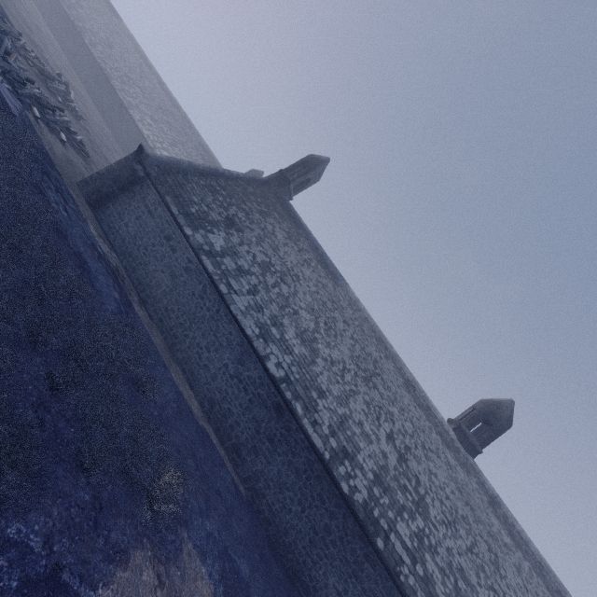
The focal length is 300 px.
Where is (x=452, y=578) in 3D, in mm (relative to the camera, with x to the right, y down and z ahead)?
(5734, 10410, 11086)

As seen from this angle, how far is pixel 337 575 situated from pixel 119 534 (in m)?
8.31

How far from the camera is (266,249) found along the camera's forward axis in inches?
606

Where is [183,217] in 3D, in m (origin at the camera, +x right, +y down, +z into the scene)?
(-4.99, -3.50, 12.93)

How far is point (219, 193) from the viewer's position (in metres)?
15.6

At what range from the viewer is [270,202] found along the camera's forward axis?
18.4m

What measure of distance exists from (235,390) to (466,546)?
1186cm

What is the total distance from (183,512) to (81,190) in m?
13.2

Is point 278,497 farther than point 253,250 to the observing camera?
No

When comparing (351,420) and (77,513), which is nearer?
(77,513)

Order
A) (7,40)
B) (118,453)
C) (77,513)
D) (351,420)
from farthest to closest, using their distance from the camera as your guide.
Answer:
(7,40) → (351,420) → (118,453) → (77,513)

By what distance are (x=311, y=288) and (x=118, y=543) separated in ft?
40.9

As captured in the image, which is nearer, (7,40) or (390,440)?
(390,440)

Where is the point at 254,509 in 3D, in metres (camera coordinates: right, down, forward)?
(-1.51, 7.22, 10.20)

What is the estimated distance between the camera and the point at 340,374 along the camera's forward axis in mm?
13516

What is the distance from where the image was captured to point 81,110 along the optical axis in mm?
24438

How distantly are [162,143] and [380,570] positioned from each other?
40.4 metres

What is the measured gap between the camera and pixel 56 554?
390 centimetres

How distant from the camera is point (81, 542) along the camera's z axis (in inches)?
169

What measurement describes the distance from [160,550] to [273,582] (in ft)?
16.3

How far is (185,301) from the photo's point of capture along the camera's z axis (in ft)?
39.4

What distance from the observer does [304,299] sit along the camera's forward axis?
590 inches

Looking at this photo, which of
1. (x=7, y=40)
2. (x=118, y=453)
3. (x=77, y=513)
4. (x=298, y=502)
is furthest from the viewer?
(x=7, y=40)
